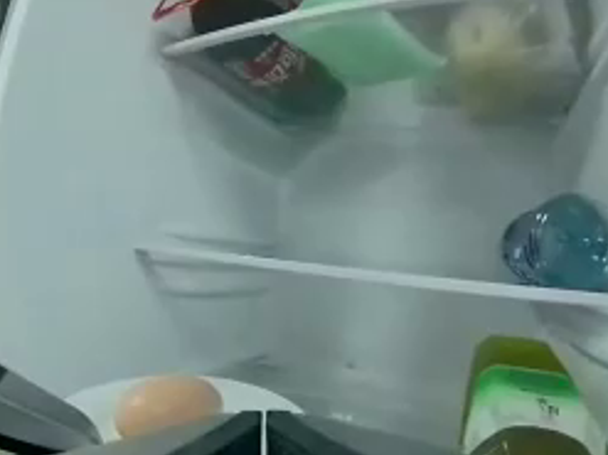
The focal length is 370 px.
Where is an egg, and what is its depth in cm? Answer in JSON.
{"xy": [161, 404], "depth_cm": 17.9}
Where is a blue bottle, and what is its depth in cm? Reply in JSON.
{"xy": [562, 242], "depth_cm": 23.7}
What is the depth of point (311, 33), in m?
0.292
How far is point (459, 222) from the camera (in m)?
0.451
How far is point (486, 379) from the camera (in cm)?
24.6
